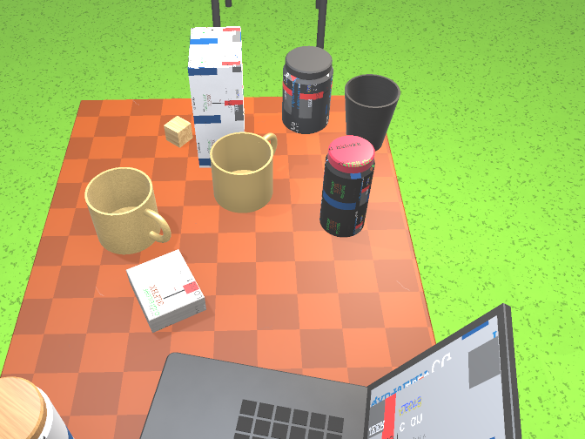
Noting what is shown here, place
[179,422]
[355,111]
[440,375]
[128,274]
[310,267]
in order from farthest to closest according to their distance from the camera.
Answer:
[355,111], [310,267], [128,274], [179,422], [440,375]

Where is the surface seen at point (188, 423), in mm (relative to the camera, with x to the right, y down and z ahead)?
(-111, 218, 637)

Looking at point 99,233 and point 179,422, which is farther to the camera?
point 99,233

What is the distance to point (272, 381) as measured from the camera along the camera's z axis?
0.67 m

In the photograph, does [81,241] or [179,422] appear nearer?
[179,422]

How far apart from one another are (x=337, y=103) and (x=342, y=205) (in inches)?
12.11

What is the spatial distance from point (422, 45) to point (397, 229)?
1.70 metres

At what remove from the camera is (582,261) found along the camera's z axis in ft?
5.51

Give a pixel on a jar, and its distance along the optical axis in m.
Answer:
(346, 185), 0.748 m

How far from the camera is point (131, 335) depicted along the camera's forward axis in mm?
718

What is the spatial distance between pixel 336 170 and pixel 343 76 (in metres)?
1.55

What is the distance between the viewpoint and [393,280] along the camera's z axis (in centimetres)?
78.5

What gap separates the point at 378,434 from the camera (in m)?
0.61

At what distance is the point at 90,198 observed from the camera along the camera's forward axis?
776 mm

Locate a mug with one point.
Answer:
(243, 160)

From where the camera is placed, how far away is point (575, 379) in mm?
1446

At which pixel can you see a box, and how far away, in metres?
(215, 85), 0.801 metres

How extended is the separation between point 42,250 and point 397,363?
1.598ft

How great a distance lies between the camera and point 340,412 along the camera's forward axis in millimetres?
653

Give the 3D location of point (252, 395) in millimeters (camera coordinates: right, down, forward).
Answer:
(-44, 193, 662)
